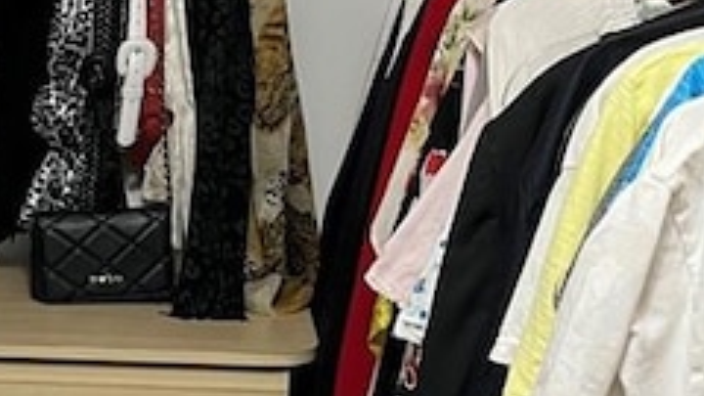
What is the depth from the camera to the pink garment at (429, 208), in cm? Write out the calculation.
Edges: (485, 106), (369, 287)
Actual size across the view ~ 19.9 cm
Size in pixels = sqrt((485 - 369)**2 + (287 - 106)**2) = 215 px
Focal length ~ 1850 px
Distance = focal length * actual size / size in pixels = 1850 * 19.9 / 215 = 171.2 cm
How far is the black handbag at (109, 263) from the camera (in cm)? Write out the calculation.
Edges: (28, 259), (174, 257)
Actual size across the view ~ 19.9 cm
Size in pixels = sqrt((174 - 28)**2 + (259 - 257)**2) = 146 px
Distance = focal length * actual size / size in pixels = 1850 * 19.9 / 146 = 252.2 cm
